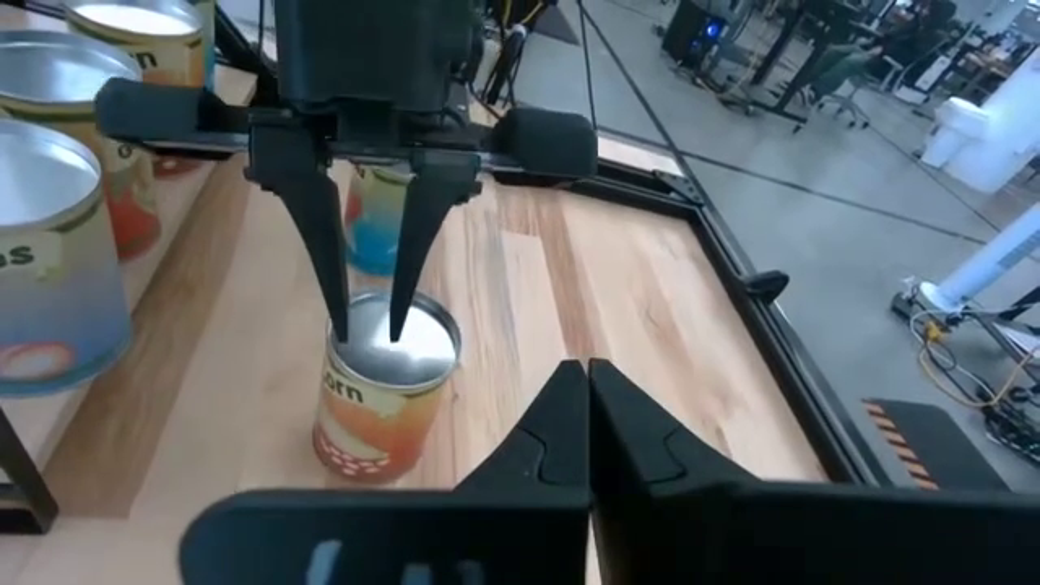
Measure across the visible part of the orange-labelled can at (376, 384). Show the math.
Physical size ~ 5.7 cm
Endpoints: (323, 372), (438, 398)
Apparent size = sqrt((438 - 323)**2 + (398 - 372)**2) = 118 px
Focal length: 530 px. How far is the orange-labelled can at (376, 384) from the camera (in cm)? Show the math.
Distance = focal length * physical size / apparent size = 530 * 5.7 / 118 = 25.6 cm
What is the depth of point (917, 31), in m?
4.64
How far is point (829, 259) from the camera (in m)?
2.88
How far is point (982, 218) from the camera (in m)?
4.45
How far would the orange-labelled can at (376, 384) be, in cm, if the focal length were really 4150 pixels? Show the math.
Distance = focal length * physical size / apparent size = 4150 * 5.7 / 118 = 200.5 cm
